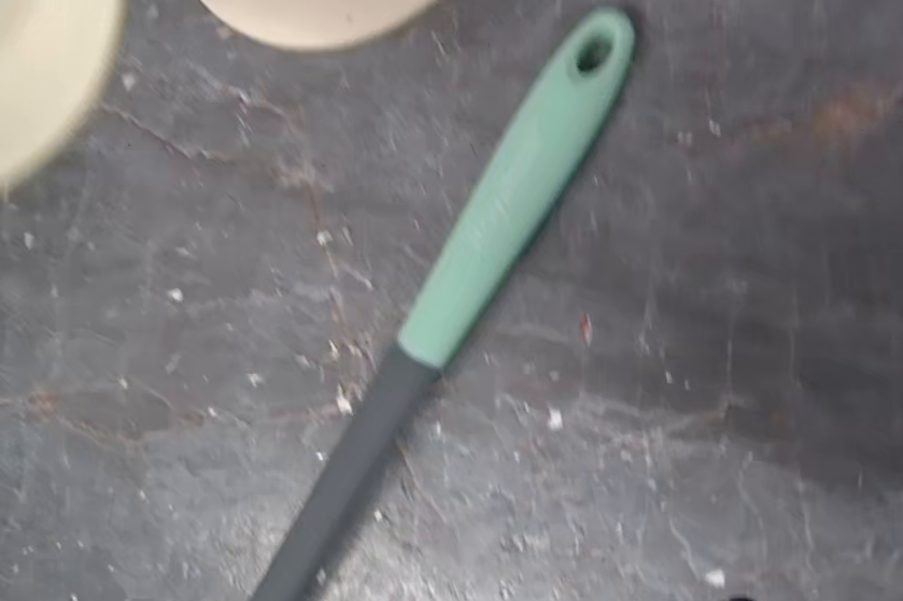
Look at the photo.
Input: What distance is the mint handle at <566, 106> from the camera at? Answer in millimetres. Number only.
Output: 194
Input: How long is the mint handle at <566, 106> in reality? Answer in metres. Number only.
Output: 0.105
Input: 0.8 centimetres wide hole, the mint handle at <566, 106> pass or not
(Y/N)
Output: N
